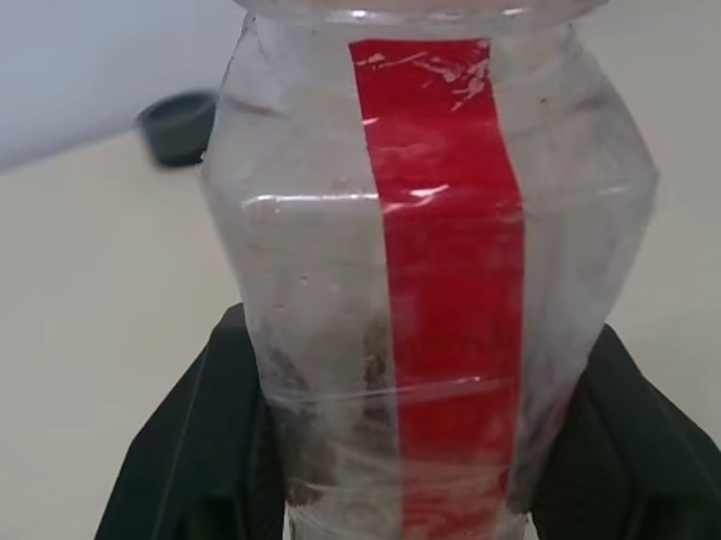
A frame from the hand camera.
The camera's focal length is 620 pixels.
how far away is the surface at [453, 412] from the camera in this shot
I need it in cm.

6.1 cm

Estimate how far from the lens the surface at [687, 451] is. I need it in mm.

62 mm

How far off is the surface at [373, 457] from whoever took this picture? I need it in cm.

6.4 cm

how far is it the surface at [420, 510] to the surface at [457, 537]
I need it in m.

0.007 m

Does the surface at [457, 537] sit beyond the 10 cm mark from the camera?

no

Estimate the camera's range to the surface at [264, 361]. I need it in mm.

66 mm

